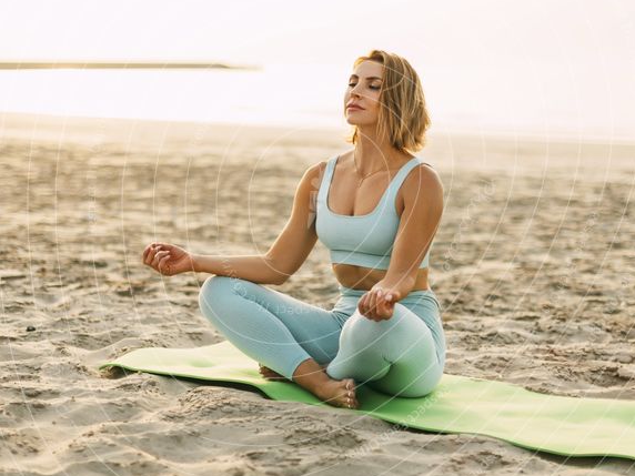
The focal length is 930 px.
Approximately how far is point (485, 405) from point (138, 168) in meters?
9.29

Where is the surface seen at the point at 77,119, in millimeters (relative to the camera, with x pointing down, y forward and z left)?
(-2518, 19776, 5095)

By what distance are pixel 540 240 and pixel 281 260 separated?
4486 mm

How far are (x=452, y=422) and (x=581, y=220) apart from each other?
5.81 metres

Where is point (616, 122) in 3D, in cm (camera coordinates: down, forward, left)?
(-264, 2135, -685)

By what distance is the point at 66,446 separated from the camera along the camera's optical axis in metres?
3.03

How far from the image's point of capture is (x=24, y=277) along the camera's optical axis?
562 cm

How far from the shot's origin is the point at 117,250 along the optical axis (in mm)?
6804

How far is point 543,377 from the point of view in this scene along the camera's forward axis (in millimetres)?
4092

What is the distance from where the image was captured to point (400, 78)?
3.46 meters

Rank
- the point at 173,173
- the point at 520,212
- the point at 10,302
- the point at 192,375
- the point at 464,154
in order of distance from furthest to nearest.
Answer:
the point at 464,154 → the point at 173,173 → the point at 520,212 → the point at 10,302 → the point at 192,375

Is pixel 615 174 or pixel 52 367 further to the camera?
pixel 615 174

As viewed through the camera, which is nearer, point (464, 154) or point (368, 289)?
point (368, 289)

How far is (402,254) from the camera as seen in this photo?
10.9ft

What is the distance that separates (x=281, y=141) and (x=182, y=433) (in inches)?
570

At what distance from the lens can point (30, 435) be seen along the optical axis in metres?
3.11

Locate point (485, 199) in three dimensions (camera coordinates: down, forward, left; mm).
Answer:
(-423, 10158, -1831)

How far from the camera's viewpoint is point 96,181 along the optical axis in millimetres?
10668

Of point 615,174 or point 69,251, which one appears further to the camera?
point 615,174

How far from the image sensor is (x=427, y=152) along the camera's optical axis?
50.8 feet

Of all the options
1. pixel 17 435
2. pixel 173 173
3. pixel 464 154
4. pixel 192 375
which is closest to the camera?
pixel 17 435

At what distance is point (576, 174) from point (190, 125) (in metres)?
11.2

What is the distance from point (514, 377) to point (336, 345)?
906 millimetres
